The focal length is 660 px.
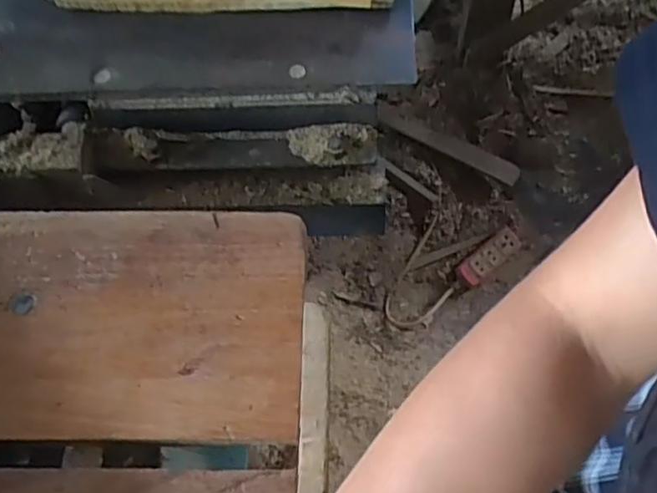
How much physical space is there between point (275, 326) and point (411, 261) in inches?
36.72

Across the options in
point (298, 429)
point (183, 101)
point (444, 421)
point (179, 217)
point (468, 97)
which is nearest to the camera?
point (444, 421)

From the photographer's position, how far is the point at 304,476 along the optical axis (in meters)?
0.418

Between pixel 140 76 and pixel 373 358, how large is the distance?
797 mm

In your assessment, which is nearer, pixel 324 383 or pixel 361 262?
pixel 324 383

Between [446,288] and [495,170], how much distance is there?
0.995 feet

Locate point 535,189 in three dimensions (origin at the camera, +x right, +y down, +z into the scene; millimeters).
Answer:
(472, -130, 1502)

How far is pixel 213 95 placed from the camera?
2.159ft

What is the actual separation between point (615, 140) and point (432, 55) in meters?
0.503

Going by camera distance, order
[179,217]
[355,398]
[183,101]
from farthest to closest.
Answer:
1. [355,398]
2. [183,101]
3. [179,217]

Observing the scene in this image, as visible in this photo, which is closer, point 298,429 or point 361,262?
point 298,429

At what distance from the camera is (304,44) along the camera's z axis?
0.663m

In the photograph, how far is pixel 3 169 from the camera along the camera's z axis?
65.9 centimetres

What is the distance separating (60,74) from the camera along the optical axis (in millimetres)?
668

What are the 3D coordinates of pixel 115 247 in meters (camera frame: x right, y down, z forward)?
(-0.161, 0.001, 0.504)

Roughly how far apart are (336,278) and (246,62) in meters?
0.747

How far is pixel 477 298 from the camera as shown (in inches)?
53.56

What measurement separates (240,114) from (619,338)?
49.3 centimetres

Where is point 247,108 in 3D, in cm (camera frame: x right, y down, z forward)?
(-8.1, -13.9, 66.9)

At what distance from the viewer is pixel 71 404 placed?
0.448 metres

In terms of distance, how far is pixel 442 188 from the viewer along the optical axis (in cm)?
146.8

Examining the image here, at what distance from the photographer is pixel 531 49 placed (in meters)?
1.638

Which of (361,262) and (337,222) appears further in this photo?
(361,262)
